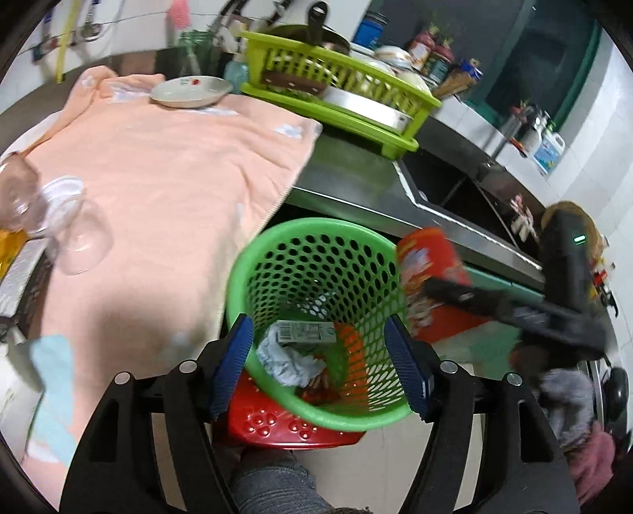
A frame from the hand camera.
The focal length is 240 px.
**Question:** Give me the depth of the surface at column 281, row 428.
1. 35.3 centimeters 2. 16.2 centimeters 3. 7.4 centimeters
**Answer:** 1

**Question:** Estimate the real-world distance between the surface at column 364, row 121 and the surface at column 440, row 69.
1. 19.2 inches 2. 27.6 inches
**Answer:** 1

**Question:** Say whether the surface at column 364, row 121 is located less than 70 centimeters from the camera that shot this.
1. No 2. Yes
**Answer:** 2

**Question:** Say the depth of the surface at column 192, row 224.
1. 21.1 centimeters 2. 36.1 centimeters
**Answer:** 1

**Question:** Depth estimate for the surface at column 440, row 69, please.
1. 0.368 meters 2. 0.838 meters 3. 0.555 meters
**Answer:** 3

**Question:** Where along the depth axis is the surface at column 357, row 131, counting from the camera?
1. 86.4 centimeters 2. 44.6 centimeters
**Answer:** 2

